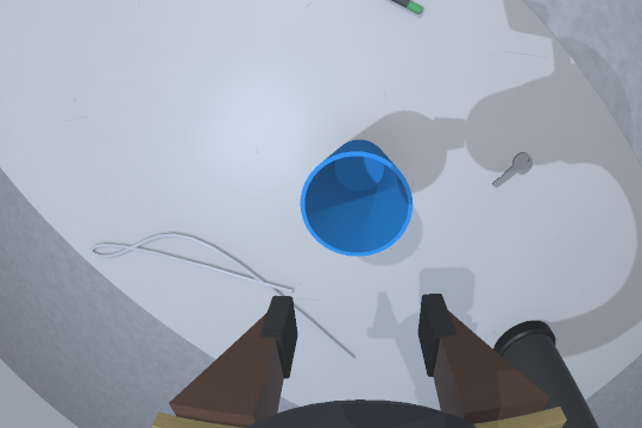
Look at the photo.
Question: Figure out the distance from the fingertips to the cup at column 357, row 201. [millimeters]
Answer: 185 mm

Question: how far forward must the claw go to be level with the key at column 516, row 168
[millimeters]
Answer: 200 mm

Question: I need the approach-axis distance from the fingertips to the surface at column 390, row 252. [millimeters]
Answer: 210 mm

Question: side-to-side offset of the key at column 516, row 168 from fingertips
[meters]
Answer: 0.16 m right

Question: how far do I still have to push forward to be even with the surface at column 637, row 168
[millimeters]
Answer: 198 mm

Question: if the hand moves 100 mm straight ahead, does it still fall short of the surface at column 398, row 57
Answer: yes

